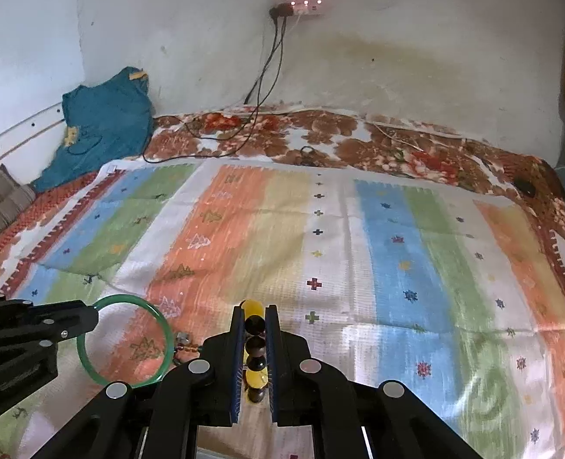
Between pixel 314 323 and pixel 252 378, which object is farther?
pixel 314 323

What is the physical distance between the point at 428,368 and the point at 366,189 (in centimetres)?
40.0

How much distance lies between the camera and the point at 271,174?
59.5 centimetres

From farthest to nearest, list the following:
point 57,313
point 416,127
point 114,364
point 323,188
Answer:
point 416,127 > point 323,188 > point 114,364 > point 57,313

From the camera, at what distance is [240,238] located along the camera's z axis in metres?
0.42

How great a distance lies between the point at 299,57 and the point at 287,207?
1.902ft

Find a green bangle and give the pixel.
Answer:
[129,342]

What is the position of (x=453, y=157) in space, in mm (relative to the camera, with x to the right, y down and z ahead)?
(519, -227, 666)

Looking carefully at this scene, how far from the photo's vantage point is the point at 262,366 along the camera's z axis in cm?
11.4

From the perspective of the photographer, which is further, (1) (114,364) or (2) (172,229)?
(2) (172,229)

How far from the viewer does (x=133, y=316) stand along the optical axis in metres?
0.29

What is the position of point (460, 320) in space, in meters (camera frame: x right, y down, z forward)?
(0.250, 0.118, 0.293)

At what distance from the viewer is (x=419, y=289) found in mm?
341

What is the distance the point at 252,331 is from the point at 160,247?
0.34 metres

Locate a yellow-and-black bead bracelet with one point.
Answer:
[254,361]

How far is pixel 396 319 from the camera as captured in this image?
0.984ft

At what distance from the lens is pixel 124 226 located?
1.448 feet

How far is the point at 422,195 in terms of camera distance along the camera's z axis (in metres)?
0.56

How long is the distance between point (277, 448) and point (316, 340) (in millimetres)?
127
